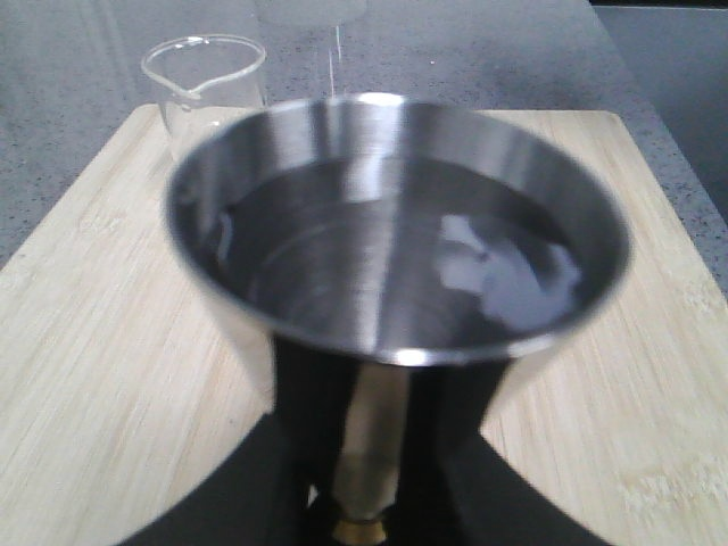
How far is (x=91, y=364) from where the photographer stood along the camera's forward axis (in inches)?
7.38

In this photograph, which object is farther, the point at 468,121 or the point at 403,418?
the point at 468,121

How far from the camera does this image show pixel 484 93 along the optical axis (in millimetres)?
379

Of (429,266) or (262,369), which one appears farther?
(429,266)

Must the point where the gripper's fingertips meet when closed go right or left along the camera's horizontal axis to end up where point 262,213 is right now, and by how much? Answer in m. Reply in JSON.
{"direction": "left", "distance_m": 0.018}

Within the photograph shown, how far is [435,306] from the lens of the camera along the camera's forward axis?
0.114 metres

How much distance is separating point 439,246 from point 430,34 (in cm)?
39.7

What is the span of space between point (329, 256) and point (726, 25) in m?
0.815

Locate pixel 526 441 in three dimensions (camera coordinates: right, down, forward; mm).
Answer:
(47, 56, 164)

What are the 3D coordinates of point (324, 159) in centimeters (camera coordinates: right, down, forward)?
(-0.8, -1.7, 10.5)

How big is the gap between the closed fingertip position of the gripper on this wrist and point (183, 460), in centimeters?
7.4

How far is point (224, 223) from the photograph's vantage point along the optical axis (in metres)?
0.095

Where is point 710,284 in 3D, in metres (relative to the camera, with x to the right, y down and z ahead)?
(0.129, 0.013, 0.211)

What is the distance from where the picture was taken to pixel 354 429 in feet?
0.216

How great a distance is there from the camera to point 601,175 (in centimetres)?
26.8

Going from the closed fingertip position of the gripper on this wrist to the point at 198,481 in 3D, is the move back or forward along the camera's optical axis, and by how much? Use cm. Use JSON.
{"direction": "forward", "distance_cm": 4.0}

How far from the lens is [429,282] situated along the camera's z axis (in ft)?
0.374

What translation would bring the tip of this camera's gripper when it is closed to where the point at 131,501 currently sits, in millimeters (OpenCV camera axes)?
(-63, 35, 37)

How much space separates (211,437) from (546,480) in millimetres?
96

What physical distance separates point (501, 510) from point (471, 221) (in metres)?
0.054

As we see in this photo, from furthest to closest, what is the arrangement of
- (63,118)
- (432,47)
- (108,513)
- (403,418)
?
(432,47) → (63,118) → (108,513) → (403,418)

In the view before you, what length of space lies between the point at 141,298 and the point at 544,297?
0.162 metres

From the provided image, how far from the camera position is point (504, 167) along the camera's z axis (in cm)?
10.2

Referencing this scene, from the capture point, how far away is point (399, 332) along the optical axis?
0.382 feet

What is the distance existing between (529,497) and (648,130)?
0.325m

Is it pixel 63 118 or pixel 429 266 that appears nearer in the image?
pixel 429 266

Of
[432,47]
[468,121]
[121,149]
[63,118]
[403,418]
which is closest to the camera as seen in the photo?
[403,418]
